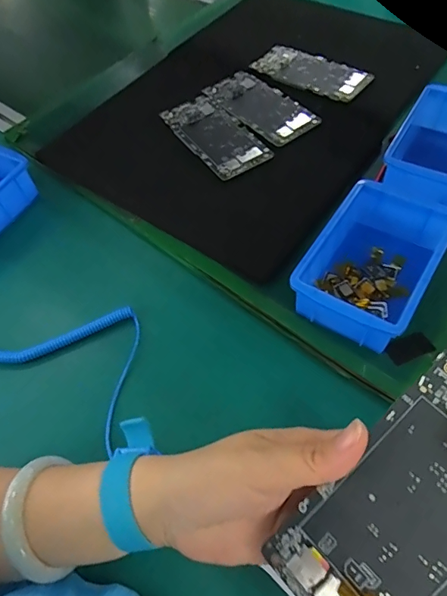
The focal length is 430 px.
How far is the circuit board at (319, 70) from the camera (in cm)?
57.6
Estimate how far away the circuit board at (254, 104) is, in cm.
54.7
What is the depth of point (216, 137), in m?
0.523
